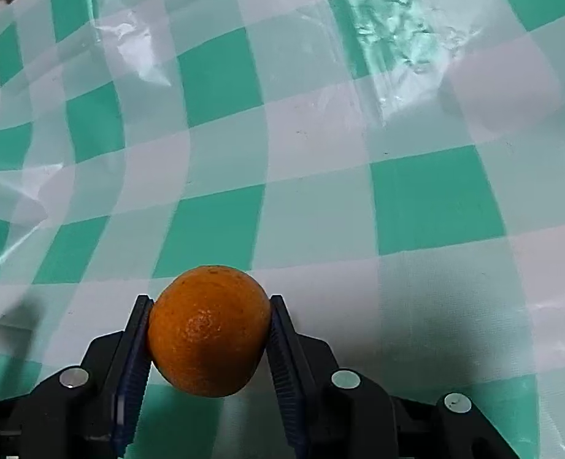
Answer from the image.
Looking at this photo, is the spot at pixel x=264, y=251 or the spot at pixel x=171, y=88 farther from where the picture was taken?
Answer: the spot at pixel x=171, y=88
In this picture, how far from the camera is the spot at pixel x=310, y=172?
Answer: 19.2 centimetres
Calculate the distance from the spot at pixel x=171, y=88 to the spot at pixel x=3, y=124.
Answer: 20.3 centimetres
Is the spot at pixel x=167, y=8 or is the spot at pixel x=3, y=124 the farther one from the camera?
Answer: the spot at pixel x=3, y=124
